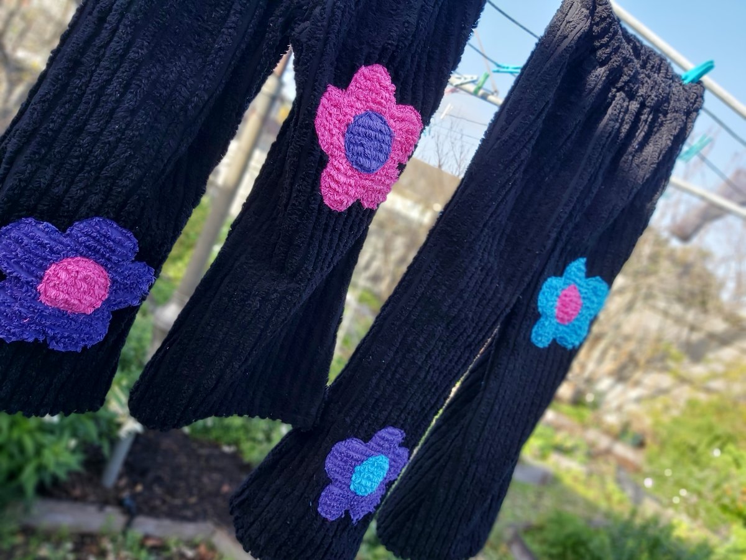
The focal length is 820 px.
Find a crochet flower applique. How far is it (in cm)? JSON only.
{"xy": [364, 139], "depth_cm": 74.6}
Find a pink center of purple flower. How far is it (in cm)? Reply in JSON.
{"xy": [74, 285], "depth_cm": 68.3}
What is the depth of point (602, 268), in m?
0.934
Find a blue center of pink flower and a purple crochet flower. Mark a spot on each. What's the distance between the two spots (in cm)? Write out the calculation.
Blue center of pink flower: pixel (368, 142), depth: about 74.9 cm
Purple crochet flower: pixel (361, 473), depth: about 82.3 cm
Difference across the image: about 32.2 cm
Depth difference = 82.3 - 74.9 = 7.4 cm
Straight-line distance = sqrt(difference across the image^2 + depth difference^2) = sqrt(32.2^2 + 7.4^2) = 33.0 cm
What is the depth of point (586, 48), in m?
0.834
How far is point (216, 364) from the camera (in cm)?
74.7
